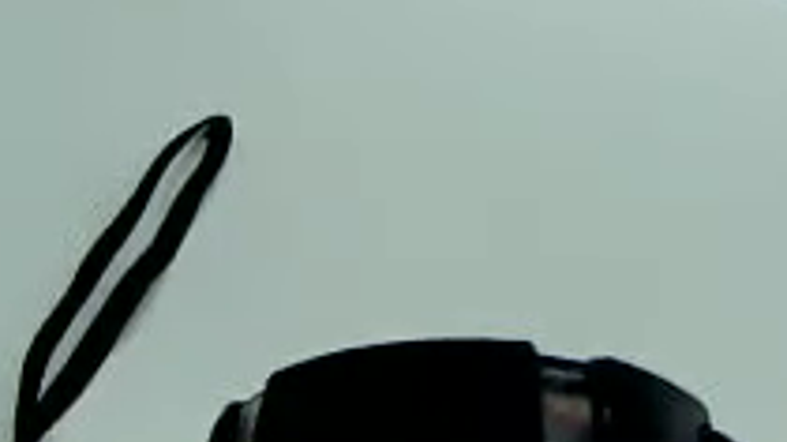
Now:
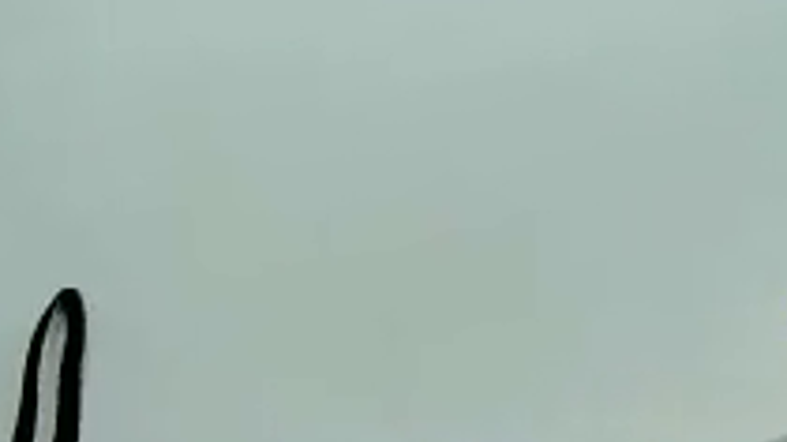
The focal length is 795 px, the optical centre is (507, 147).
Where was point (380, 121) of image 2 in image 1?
[578, 94]
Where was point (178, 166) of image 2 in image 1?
[366, 55]
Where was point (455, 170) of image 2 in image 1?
[636, 166]
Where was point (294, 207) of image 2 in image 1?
[469, 137]
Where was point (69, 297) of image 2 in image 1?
[218, 124]
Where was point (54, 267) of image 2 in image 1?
[206, 95]
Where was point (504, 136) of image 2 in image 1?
[691, 155]
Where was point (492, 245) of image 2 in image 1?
[651, 248]
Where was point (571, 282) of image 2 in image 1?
[715, 313]
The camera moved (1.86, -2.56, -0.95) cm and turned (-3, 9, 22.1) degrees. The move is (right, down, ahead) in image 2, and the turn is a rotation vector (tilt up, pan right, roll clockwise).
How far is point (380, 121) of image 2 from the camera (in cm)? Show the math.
Match in image 1: (578, 94)
Lens distortion: small
With the camera's turn undone = (578, 94) rotated by (3, -9, -22.1) degrees = (423, 54)
Disparity in y = 54 - 121 = -67 px
Pixels from centre = 54 - 147 = -93 px
Depth = (focal length · move down - pixels from centre · move ahead) / disparity = (795 · (-2.56) - (-93) · (-0.95)) / (-67) = (-2035.2 - 88.35) / (-67) = -2123.55 / (-67) = 31.7 cm
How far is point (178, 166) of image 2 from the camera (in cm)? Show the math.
Match in image 1: (366, 55)
Lens distortion: too large to triangulate
Depth by eye ≈ 29.1 cm
